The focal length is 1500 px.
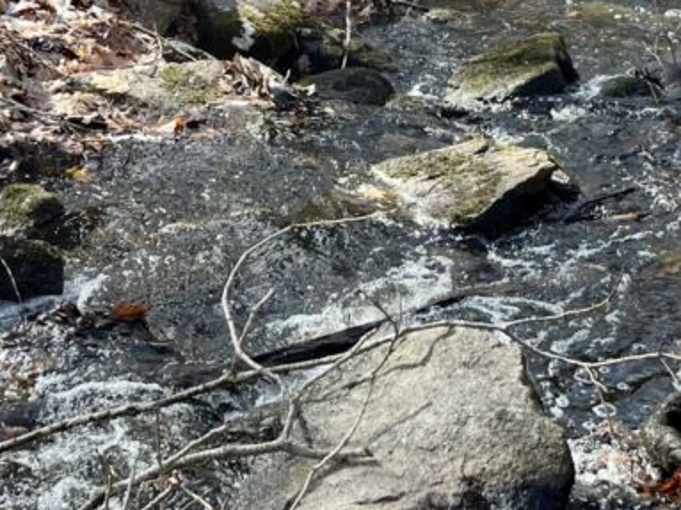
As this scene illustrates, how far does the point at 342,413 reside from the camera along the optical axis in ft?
17.7

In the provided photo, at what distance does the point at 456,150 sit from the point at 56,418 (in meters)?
2.98

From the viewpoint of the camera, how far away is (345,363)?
5.57m

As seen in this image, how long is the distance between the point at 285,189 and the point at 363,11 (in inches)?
130

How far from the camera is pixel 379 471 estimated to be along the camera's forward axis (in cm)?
509

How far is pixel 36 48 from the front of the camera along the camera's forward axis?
8616 mm

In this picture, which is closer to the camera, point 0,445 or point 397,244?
point 0,445

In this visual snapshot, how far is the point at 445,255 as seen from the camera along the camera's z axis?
6.99 metres

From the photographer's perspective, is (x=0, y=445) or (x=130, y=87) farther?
(x=130, y=87)

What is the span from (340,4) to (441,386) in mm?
5780

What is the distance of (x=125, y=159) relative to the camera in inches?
313

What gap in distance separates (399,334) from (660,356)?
0.96 m

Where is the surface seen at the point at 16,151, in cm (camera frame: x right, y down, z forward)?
(-168, -54, 783)

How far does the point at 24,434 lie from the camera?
5291mm

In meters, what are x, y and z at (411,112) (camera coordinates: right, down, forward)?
(0.42, -0.84, 8.85)

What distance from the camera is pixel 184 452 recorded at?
475 centimetres

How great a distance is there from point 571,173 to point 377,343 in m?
2.80

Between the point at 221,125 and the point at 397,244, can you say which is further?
the point at 221,125

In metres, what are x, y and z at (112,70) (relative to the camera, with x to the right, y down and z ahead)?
(-1.32, -1.08, 8.74)

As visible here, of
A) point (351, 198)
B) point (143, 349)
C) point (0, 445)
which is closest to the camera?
point (0, 445)

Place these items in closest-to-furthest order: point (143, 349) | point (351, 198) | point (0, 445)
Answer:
point (0, 445), point (143, 349), point (351, 198)

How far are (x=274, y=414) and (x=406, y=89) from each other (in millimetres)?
4223

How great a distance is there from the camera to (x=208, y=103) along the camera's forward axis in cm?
860
